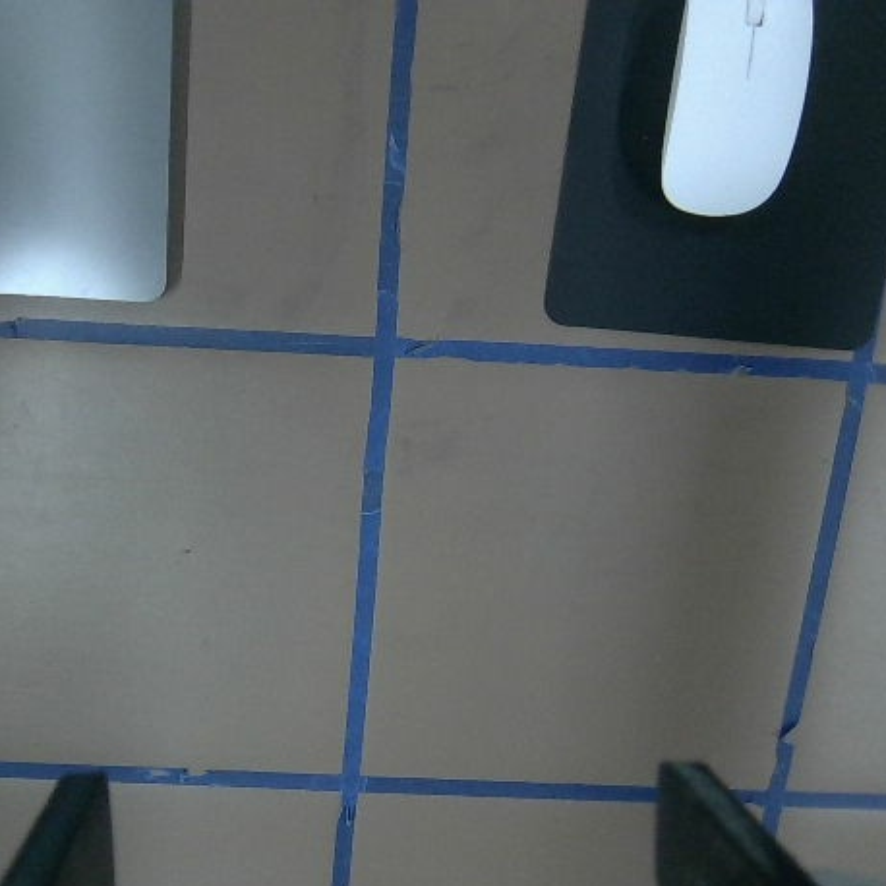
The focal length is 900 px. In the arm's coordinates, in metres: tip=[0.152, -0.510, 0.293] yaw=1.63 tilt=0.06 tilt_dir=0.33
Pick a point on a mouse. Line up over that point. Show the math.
Mouse: at (743, 49)
Going straight down, the gripper lands at: (327, 482)
Gap right in the image ~ 0.184 m
Gap up in the image ~ 0.194 m
Image right, in the arm's axes = (cos(yaw), sin(yaw)) = (cos(1.63), sin(1.63)) = (-0.059, 0.998)
Image up, in the arm's axes = (-sin(yaw), cos(yaw)) = (-0.998, -0.059)
Move = gap right * image right + gap up * image up = 0.184 * (-0.059, 0.998) + 0.194 * (-0.998, -0.059) = (-0.204, 0.172) m
New position = tip + move = (0.152, -0.510) + (-0.204, 0.172) = (-0.052, -0.338) m
Distance to move = sqrt((-0.204)**2 + 0.172**2) = 0.267 m
Lined up before the move (within 0.02 m)? 0.267 >= 0.02, so no
